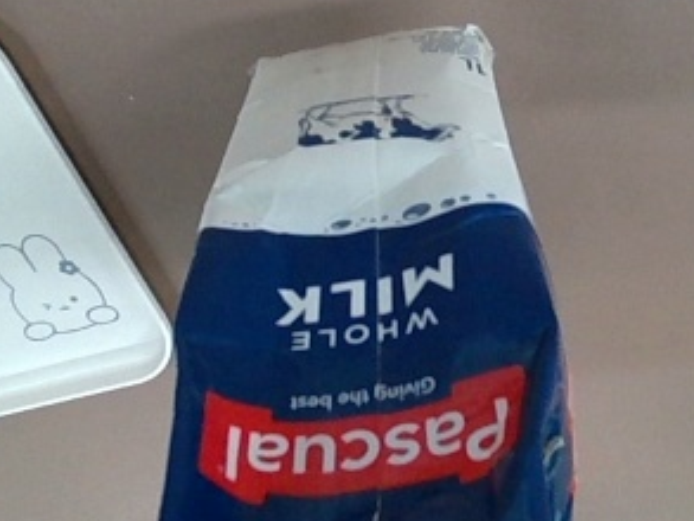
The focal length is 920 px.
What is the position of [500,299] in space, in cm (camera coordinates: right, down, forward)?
(2.7, 0.7, 15.9)

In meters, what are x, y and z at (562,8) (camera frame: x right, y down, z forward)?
(0.091, -0.106, 0.376)

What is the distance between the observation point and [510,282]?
0.531 ft

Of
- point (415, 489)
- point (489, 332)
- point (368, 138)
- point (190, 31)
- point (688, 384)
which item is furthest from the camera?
point (688, 384)

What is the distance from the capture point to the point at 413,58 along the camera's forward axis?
0.874ft

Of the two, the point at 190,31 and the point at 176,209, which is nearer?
the point at 190,31

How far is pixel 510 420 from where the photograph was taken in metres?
0.138

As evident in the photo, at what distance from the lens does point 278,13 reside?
0.397 meters

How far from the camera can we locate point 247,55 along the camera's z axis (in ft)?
1.348

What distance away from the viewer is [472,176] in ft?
0.639

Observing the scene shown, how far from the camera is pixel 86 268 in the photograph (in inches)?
19.22

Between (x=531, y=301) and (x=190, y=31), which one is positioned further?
(x=190, y=31)

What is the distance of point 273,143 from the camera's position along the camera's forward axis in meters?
0.228

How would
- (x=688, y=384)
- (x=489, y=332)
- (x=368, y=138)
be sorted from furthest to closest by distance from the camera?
(x=688, y=384) > (x=368, y=138) > (x=489, y=332)

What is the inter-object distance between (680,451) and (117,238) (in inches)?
13.02

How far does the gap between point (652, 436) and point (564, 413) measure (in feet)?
1.279

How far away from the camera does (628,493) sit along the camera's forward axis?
0.535 meters

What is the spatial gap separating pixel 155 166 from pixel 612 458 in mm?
301

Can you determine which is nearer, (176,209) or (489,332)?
(489,332)

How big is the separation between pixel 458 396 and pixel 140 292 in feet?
1.215

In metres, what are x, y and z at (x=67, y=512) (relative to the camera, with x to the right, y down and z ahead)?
(-0.180, 0.163, 0.614)

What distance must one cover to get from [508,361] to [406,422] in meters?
0.021
